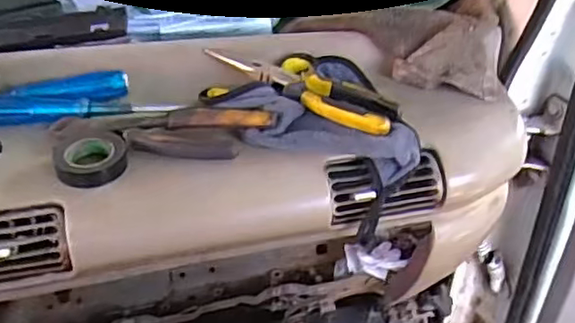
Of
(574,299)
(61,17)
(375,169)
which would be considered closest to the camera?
(375,169)

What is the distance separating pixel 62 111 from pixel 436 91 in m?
0.352

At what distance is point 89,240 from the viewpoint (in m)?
0.479

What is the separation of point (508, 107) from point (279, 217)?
0.246 m

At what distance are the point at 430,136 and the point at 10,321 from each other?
0.440m

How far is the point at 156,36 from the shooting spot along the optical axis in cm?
66.1

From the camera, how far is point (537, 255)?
817 mm

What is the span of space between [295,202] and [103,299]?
0.278m

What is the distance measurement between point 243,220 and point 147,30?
0.266 meters

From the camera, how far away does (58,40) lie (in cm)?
64.5

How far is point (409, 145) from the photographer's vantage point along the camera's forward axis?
52.3cm

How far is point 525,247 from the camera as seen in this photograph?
0.826 meters

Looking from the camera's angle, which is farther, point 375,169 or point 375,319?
point 375,319

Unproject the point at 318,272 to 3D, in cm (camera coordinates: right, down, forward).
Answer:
(3.5, 12.5, 68.5)

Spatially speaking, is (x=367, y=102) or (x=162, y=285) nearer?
(x=367, y=102)

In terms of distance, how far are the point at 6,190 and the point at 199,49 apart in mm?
219

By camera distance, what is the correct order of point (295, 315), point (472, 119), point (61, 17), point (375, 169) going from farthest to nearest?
point (295, 315), point (61, 17), point (472, 119), point (375, 169)

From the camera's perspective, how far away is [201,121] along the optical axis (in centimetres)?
53.1

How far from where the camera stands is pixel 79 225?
18.79 inches

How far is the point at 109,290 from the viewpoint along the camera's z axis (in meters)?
0.664

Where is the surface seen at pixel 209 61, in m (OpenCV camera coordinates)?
(-0.076, -0.098, 0.594)

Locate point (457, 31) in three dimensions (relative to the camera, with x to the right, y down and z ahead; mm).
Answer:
(166, -127, 593)
